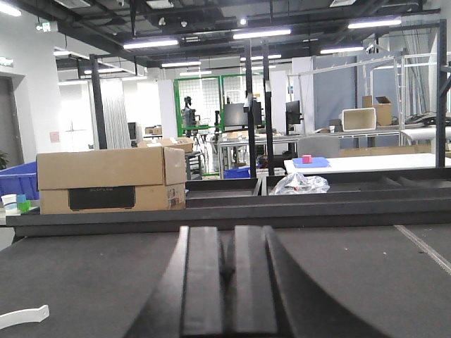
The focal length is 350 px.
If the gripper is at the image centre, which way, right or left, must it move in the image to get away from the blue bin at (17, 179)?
right
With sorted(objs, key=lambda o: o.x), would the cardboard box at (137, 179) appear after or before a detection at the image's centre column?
before
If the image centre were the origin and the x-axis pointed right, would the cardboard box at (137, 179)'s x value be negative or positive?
negative
